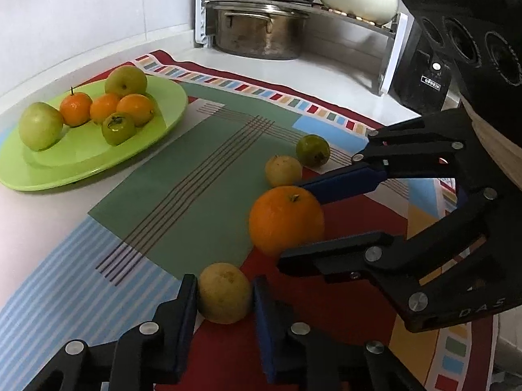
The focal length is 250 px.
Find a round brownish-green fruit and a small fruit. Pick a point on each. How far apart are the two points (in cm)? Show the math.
Round brownish-green fruit: at (313, 151), depth: about 18.2 cm
Small fruit: at (225, 289), depth: about 10.3 cm
Offset in the image plane: about 10.7 cm
Depth offset = 18.2 - 10.3 = 7.9 cm
Straight-line distance = sqrt(offset in the image plane^2 + depth offset^2) = sqrt(10.7^2 + 7.9^2) = 13.3 cm
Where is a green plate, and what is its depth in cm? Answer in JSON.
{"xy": [83, 153], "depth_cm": 19.7}
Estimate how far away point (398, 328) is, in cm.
11.1
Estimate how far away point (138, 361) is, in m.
0.059
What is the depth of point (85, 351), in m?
0.062
